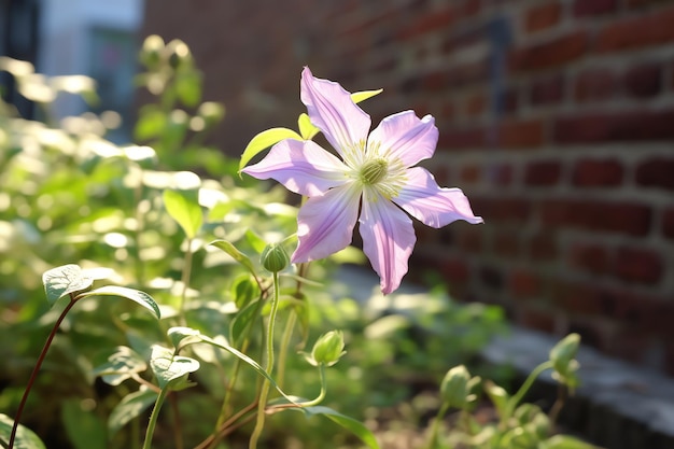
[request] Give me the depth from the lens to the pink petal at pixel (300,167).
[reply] 52.0cm from the camera.
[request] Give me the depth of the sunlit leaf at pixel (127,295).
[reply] 47.8cm from the camera.
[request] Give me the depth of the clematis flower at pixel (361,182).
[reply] 54.4cm from the camera.
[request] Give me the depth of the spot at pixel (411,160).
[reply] 55.2cm from the camera.
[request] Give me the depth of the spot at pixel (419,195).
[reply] 54.6cm from the camera.
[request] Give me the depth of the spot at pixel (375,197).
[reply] 54.5cm from the camera.
